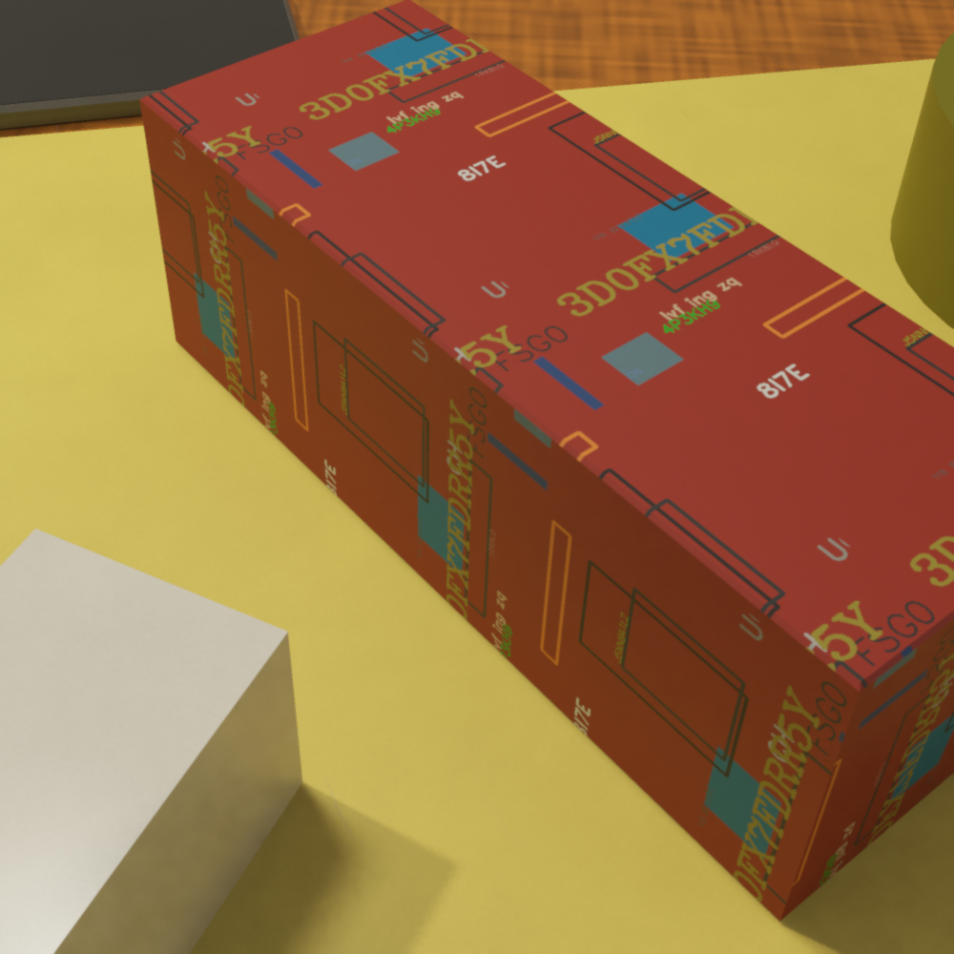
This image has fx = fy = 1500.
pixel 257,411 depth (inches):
14
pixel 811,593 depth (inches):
9
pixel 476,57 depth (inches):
13
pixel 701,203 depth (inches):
12
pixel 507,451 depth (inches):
11
